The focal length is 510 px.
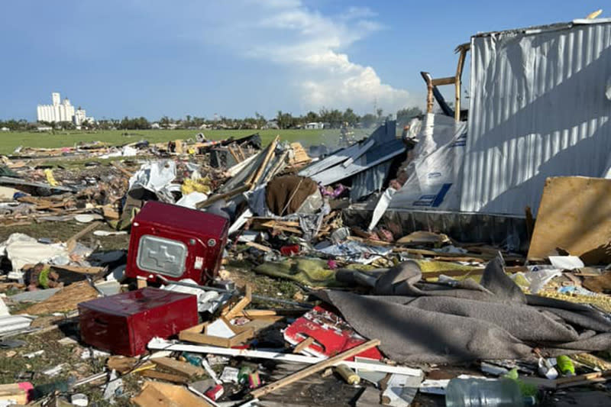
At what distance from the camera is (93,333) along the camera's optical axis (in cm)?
460

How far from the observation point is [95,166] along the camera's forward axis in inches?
945

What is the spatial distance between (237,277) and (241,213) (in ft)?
10.4

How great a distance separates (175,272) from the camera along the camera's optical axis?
5.99 meters

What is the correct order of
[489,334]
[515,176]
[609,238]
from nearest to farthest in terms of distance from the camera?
[489,334]
[609,238]
[515,176]

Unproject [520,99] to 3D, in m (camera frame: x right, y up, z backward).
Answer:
(3.62, 1.75, -8.61)

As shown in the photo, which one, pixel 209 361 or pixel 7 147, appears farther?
pixel 7 147

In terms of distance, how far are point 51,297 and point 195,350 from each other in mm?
2650

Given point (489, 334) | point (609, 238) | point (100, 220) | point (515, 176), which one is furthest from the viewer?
point (100, 220)

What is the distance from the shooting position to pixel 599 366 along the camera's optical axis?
4086 millimetres

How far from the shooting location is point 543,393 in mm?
3660

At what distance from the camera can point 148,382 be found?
380cm

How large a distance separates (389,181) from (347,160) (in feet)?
4.14

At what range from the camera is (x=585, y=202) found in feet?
23.4

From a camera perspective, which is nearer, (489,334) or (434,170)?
(489,334)

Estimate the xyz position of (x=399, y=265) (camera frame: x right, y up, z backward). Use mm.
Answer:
(974, -639, -5277)

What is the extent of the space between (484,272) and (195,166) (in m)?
12.1

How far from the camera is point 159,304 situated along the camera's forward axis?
4645 millimetres

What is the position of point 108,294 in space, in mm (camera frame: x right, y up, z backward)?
(-2346, -1084, -6098)

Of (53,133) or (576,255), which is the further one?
(53,133)

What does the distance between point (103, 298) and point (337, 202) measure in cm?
620

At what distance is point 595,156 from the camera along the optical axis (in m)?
8.16

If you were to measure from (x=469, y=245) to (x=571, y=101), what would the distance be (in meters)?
2.82
